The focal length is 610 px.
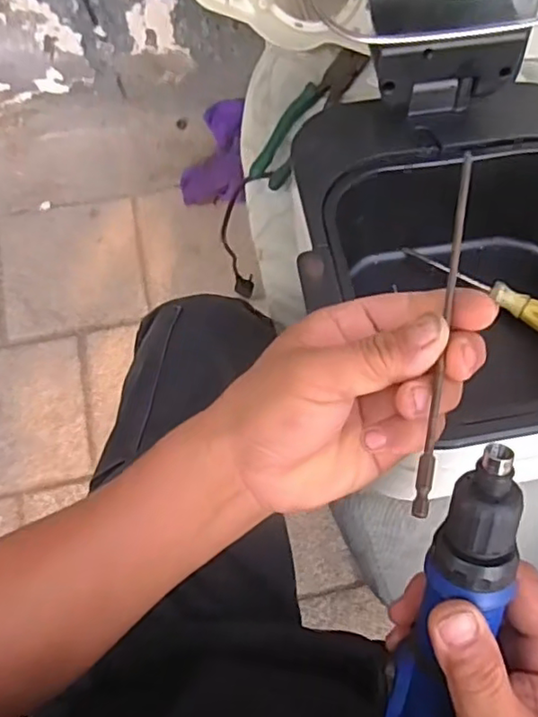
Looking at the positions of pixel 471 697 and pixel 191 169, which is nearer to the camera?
pixel 471 697

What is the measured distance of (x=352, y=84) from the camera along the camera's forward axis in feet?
2.176

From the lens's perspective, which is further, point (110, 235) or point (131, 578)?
point (110, 235)

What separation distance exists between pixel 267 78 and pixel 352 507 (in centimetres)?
46.6

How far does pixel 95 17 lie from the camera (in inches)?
36.82

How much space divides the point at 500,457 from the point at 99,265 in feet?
3.063

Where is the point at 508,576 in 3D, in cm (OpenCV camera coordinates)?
(11.1, 10.1, 27.1)

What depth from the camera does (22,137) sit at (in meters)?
1.126

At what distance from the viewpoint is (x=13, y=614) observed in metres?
0.318

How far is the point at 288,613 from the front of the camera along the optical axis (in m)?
0.563

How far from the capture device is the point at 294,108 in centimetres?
66.4

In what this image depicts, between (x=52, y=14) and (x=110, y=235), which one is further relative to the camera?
(x=110, y=235)

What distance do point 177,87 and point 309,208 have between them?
0.705 m

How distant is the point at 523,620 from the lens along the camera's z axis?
0.957ft

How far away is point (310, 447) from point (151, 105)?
0.983 m

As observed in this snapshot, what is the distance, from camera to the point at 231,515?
32.6 cm

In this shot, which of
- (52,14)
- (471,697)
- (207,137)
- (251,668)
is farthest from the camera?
(207,137)

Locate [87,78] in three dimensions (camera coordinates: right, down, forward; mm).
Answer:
(-296, -460, 1042)

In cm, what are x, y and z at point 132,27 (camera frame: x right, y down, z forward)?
(-20.6, -50.4, 96.2)

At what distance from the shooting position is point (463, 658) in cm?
26.3

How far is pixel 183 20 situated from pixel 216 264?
1.248 feet

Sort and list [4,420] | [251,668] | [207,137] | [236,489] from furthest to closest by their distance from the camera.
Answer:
[207,137] > [4,420] > [251,668] > [236,489]

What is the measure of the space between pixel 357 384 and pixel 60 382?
0.846 metres
